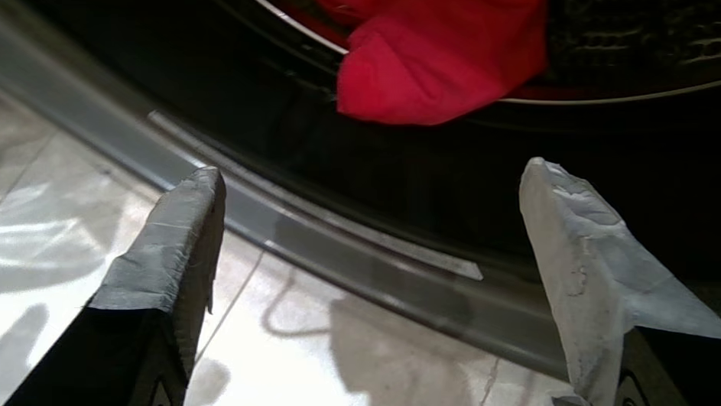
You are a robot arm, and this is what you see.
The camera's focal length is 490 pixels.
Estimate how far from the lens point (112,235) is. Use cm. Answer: Looks like 61.6 cm.
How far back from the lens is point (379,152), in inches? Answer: I'd say 11.5 in.
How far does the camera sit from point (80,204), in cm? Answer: That's 61.9 cm.
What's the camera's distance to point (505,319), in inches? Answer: Close to 11.7 in.
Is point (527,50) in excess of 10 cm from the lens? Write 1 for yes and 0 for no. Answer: 1
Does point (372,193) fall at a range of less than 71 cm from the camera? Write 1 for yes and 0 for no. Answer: 1
